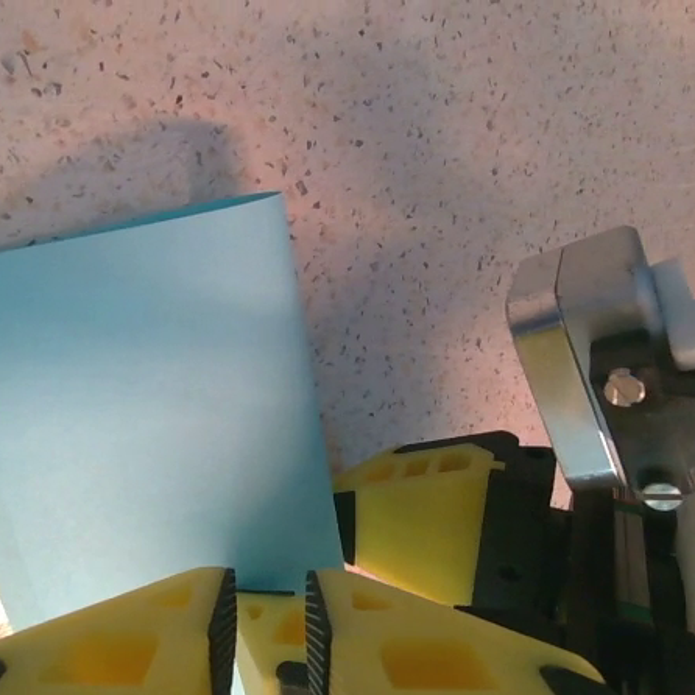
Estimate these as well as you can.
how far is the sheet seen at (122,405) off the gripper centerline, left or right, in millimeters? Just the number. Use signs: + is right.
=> -34
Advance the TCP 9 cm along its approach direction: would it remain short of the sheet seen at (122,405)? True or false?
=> False.
